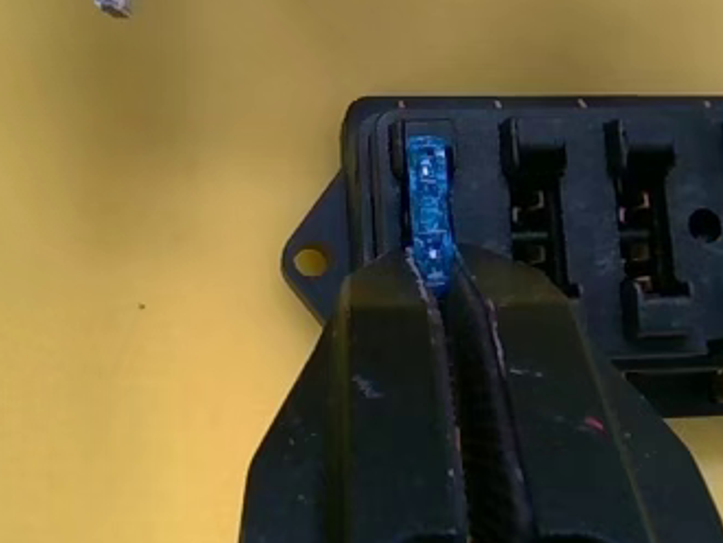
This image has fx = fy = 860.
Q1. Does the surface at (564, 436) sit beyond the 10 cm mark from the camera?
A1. No

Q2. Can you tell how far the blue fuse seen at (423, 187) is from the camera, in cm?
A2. Around 11.1 cm.

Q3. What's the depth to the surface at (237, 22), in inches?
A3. Looks like 5.4 in.

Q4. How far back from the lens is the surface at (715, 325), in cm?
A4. Roughly 12.0 cm from the viewpoint.

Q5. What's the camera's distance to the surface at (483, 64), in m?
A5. The camera is 0.142 m from the surface at (483, 64).

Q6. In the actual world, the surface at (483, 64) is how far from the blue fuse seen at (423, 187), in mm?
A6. roughly 40 mm

